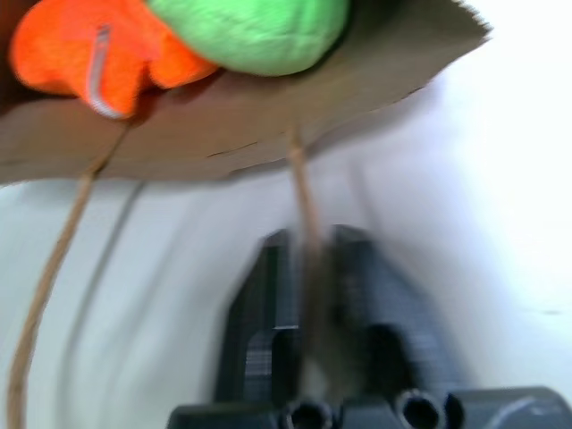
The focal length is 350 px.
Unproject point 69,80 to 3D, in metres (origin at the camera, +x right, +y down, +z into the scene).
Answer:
(-0.092, -0.058, 0.152)

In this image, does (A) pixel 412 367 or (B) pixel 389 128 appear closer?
(A) pixel 412 367

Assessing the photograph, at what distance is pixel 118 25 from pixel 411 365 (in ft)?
0.537

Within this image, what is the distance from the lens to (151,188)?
0.442ft

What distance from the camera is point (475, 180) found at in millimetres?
110

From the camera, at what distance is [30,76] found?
0.156 meters

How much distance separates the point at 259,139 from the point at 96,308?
8.4cm

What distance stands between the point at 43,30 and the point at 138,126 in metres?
0.063

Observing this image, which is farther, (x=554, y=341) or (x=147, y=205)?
(x=147, y=205)

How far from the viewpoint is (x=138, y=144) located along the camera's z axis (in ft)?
0.453

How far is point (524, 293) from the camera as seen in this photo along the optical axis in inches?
3.55

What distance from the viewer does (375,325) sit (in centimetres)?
6.7

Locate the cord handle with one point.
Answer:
(305,192)

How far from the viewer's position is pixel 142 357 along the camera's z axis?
4.41 inches

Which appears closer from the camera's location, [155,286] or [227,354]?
[227,354]

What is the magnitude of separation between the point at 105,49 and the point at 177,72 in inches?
1.26

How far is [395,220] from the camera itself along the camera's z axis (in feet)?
0.363

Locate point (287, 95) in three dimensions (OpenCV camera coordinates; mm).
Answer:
(2, -41, 122)
